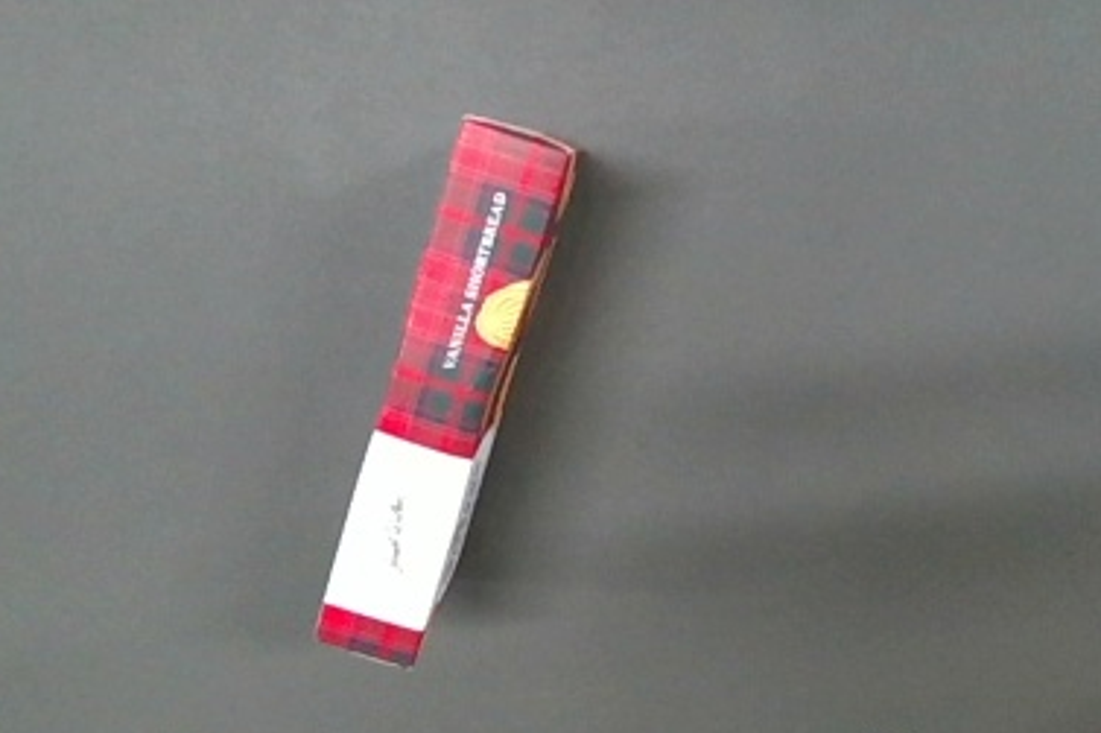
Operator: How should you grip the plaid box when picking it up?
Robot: Grip it gently across its narrow width so the cardboard isn't crushed.
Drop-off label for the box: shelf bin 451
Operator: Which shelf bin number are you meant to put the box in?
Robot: Bin 451
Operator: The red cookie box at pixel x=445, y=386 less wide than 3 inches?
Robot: Yes.
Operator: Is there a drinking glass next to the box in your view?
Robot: No, there is no drinking glass in view.
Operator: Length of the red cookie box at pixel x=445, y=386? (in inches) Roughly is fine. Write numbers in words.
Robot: Eight inches.
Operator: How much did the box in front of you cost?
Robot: I can't tell from the photo.
